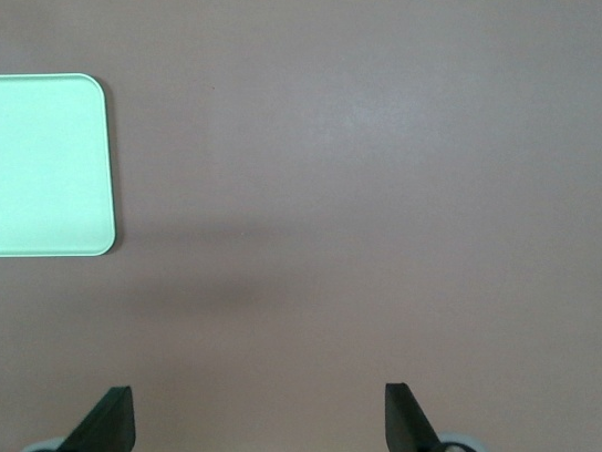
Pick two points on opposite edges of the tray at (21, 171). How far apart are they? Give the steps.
Actual size ≈ 26.6 cm
Opposite edges: (20, 76), (23, 255)
Size in the image = √((23 - 20)² + (255 - 76)²) = 179 px
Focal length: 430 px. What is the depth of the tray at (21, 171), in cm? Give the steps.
Depth = focal length × actual size / size in the image = 430 × 26.6 / 179 = 63.9 cm
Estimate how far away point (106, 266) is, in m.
0.663
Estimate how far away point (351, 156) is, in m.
0.631
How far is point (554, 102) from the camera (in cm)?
61.4
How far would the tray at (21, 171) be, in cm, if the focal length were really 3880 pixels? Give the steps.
Depth = focal length × actual size / size in the image = 3880 × 26.6 / 179 = 576.6 cm
